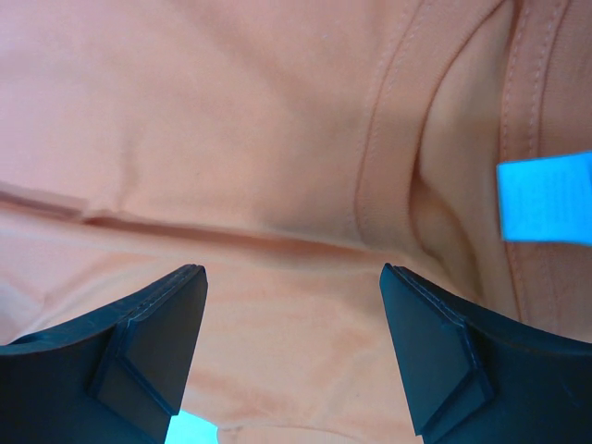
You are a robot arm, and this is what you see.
Depth estimate for the spot at pixel (214, 204), please.
a. 9.9 cm
b. 19.8 cm
c. 14.0 cm

b. 19.8 cm

Compute the depth of the spot at pixel (179, 314) in camera coordinates.
a. 11.5 cm
b. 5.7 cm

a. 11.5 cm

How much depth separates the spot at pixel (574, 111) from the spot at pixel (498, 220)?
a. 1.2 cm
b. 2.4 cm
c. 0.6 cm

b. 2.4 cm

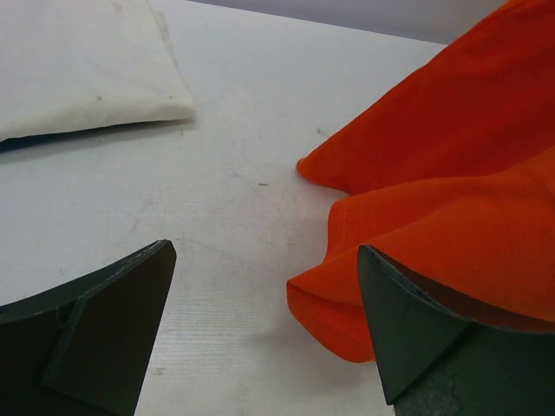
Depth estimate for the spot at pixel (42, 100), please.
a. 34.7 cm
b. 3.9 cm
c. 8.1 cm
d. 16.8 cm

a. 34.7 cm

Compute the depth of the spot at pixel (32, 370) in camera coordinates.
a. 6.5 cm
b. 3.3 cm
c. 12.9 cm

a. 6.5 cm

How much depth separates the spot at pixel (410, 404) from the spot at pixel (267, 87)?
a. 41.3 cm
b. 16.7 cm
c. 26.3 cm

a. 41.3 cm

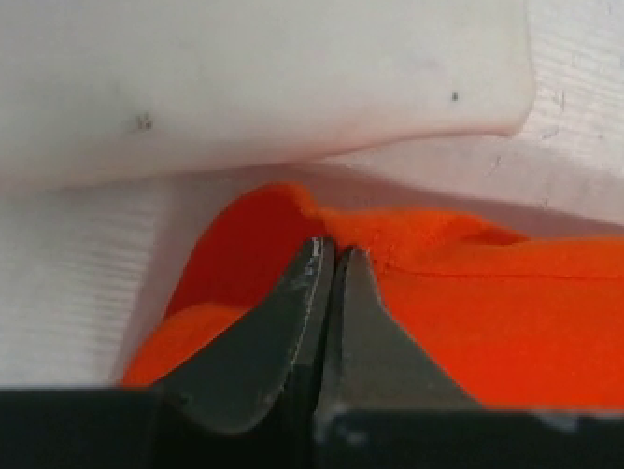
Depth estimate for the spot at pixel (525, 191), please.
a. 25.0 cm
b. 12.3 cm

a. 25.0 cm

Compute the depth of the spot at pixel (494, 49) in camera coordinates.
a. 17.8 cm
b. 31.1 cm
c. 10.2 cm

a. 17.8 cm

How much depth separates the spot at pixel (66, 400) from the spot at pixel (598, 357)?
a. 51.0 cm
b. 6.0 cm
c. 12.2 cm
d. 25.0 cm

d. 25.0 cm

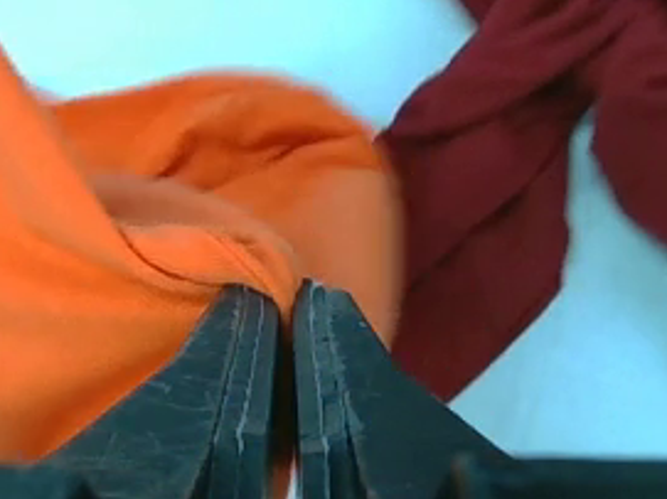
Depth estimate for the spot at pixel (212, 360), please.
a. 10.7 cm
b. 19.4 cm

a. 10.7 cm

Compute the depth of the dark red shirt near (663, 1) in camera coordinates.
a. 10.7 cm
b. 20.7 cm
c. 40.2 cm
d. 5.5 cm

c. 40.2 cm

